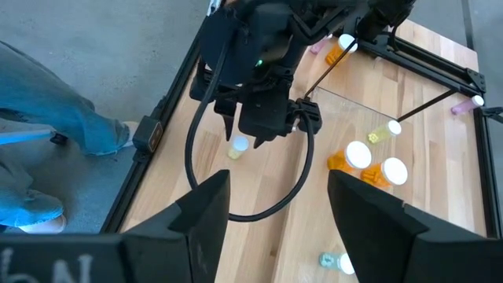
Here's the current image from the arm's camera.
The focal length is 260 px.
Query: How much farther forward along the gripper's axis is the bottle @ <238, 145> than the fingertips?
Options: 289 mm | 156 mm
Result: 289 mm
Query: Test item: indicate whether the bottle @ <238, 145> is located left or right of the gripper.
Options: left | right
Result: left
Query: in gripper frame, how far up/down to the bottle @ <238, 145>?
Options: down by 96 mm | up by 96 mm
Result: down by 96 mm
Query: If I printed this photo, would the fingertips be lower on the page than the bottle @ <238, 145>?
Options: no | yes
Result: yes
